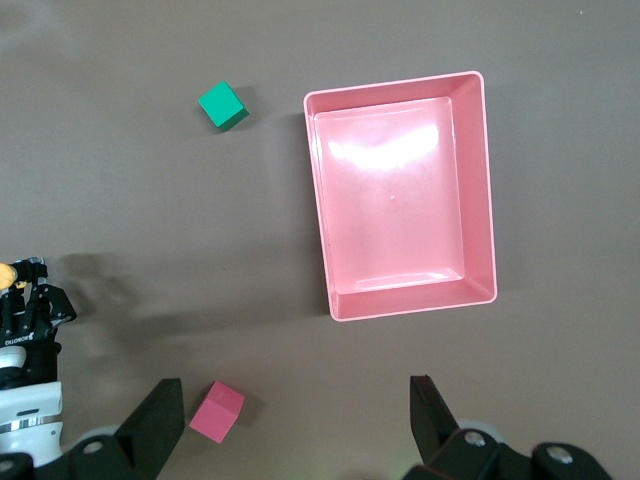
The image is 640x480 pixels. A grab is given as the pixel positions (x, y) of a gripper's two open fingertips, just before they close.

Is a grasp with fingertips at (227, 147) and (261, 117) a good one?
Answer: No

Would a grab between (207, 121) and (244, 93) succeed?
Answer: Yes

